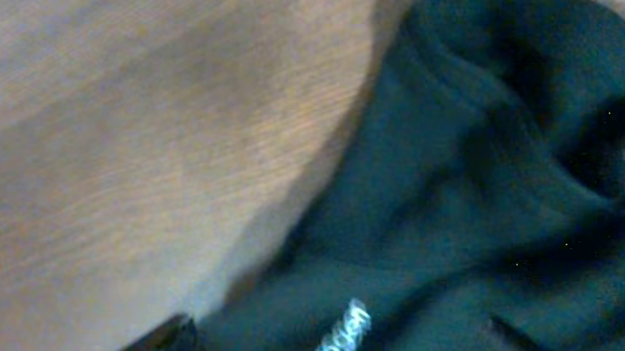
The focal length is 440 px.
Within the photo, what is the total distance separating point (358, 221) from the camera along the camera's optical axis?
202mm

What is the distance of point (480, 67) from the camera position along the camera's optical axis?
0.174 m

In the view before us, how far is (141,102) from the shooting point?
0.257m

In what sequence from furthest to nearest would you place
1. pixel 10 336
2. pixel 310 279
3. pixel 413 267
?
1. pixel 10 336
2. pixel 310 279
3. pixel 413 267

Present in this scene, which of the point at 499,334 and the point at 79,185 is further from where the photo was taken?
the point at 79,185

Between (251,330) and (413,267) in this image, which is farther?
(251,330)

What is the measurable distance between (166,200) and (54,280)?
0.388 feet

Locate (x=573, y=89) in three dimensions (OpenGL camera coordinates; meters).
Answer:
(0.096, 0.032, -0.155)

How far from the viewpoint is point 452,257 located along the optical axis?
0.636 ft

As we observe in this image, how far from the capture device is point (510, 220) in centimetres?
17.7

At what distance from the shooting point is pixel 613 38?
151mm

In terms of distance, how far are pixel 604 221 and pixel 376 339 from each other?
117 mm

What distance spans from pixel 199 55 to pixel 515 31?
0.158 metres

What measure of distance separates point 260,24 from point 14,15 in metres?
0.168

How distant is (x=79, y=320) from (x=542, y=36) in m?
0.327

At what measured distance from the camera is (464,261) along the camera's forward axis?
0.193m

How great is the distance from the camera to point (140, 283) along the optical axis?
0.929 ft

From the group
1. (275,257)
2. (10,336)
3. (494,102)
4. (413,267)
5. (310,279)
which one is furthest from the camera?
(10,336)

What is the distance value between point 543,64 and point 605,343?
11.5cm

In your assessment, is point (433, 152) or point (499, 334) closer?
point (499, 334)

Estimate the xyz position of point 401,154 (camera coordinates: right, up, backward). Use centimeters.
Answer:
(4.1, 0.9, -19.5)

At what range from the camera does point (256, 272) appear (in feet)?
0.826

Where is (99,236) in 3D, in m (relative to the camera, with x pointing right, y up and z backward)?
(-0.137, -0.039, -0.287)
